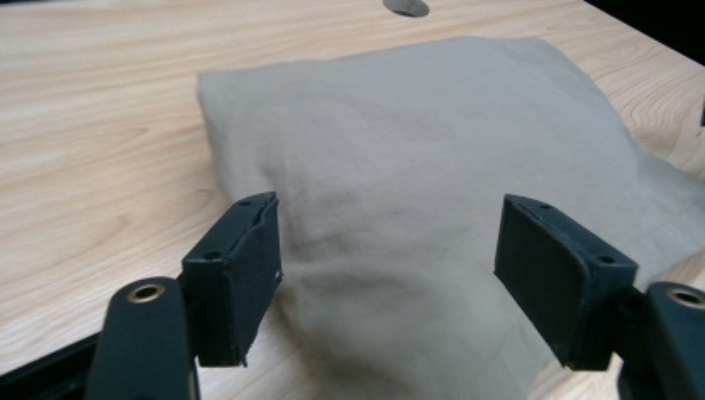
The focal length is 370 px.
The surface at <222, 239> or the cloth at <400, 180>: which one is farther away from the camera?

the cloth at <400, 180>

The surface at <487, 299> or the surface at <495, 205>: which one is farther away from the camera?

the surface at <495, 205>

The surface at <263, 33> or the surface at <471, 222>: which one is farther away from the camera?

the surface at <263, 33>

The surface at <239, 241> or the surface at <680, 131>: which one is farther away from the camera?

the surface at <680, 131>

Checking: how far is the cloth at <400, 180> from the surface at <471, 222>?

about 41 mm

